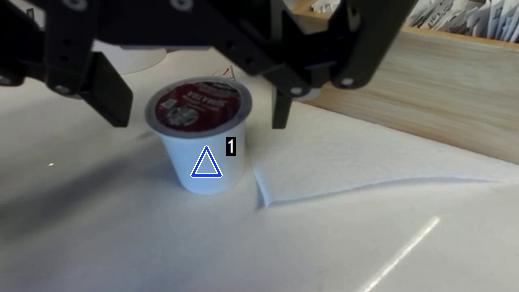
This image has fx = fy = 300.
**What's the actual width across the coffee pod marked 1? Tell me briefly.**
4.4 cm, roughly.

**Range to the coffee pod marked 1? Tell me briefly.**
Approximately 13.4 cm.

